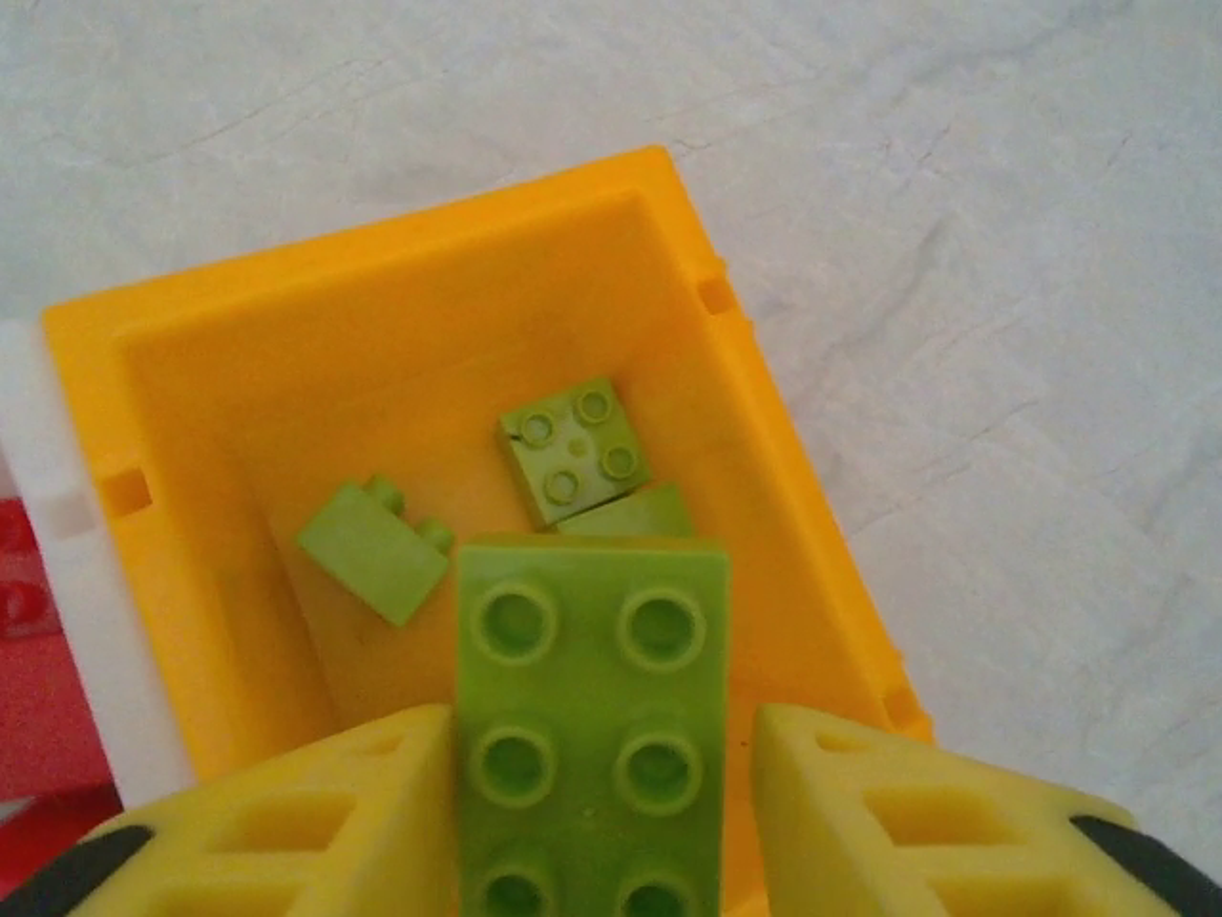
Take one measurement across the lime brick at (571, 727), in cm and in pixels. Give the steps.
Actual span ≈ 3.1 cm
Endpoints: (457, 727), (724, 727)
Span in the image = 724 − 457 = 267 px
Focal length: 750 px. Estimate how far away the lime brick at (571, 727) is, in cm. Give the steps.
Distance = focal length × actual span / span in the image = 750 × 3.1 / 267 = 8.7 cm
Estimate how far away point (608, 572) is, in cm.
8.5
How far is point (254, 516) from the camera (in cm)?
18.1
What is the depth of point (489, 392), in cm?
21.0
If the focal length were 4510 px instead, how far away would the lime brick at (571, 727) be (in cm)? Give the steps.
Distance = focal length × actual span / span in the image = 4510 × 3.1 / 267 = 52.4 cm
